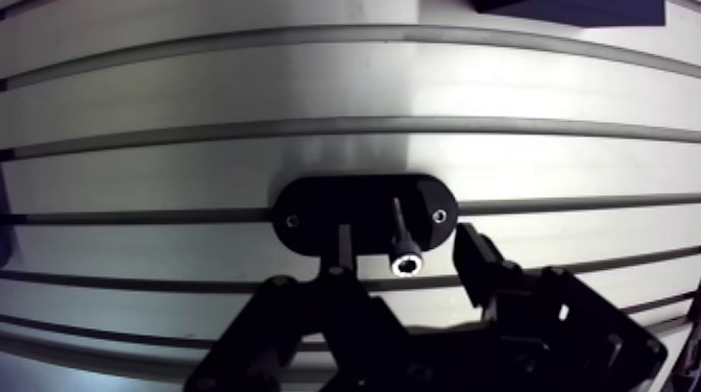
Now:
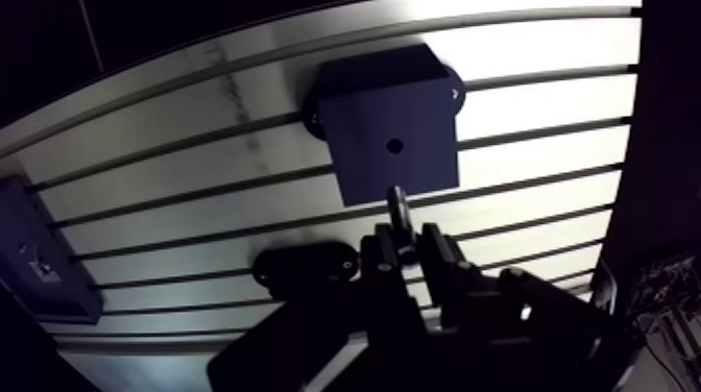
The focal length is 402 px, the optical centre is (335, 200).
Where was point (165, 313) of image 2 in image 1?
[97, 289]
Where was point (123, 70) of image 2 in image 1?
out of view
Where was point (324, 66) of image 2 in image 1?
out of view
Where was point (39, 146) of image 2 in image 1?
out of view
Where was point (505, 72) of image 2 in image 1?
out of view
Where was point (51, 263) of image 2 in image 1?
out of view
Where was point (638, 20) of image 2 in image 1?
out of view
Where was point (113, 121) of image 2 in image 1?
out of view
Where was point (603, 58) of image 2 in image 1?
out of view
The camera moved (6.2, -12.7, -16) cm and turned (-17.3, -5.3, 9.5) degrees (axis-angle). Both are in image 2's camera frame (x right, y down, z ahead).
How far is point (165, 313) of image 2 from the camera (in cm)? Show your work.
Match in image 1: (97, 289)
Lens distortion: too large to triangulate
Estimated depth ~ 44.4 cm
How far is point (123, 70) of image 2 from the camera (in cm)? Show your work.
Match in image 1: out of view, so can't triangulate
Estimated depth ~ 26.5 cm
